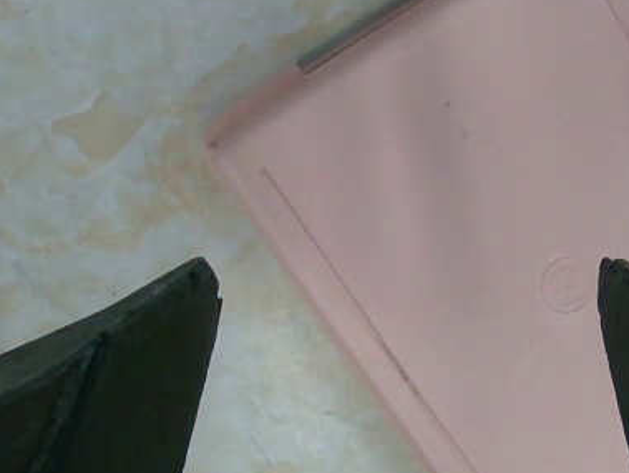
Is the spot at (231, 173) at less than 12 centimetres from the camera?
No.
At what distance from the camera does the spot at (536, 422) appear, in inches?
10.9 inches from the camera.
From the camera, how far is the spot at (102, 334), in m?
Approximately 0.106 metres.
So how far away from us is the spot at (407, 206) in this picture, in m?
0.253 metres from the camera.
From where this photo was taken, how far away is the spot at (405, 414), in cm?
I'd say 26.9 centimetres.
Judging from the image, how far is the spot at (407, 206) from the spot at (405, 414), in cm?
~8.6 centimetres
